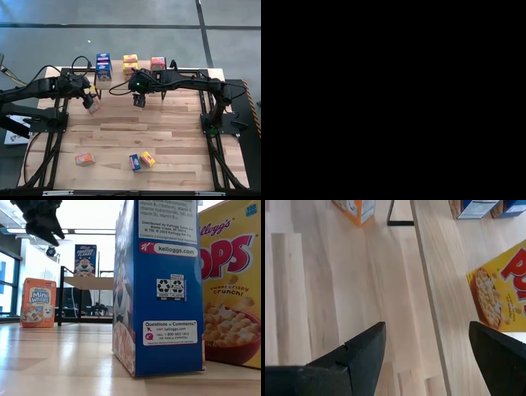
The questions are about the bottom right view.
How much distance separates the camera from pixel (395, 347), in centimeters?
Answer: 31.9 centimeters.
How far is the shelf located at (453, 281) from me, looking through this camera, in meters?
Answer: 0.200 meters.
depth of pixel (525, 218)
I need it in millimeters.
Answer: 241 millimeters.
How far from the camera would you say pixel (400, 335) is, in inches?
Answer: 12.8 inches.
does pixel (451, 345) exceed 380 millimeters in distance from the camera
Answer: No.
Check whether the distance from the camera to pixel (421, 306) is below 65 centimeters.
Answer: Yes.
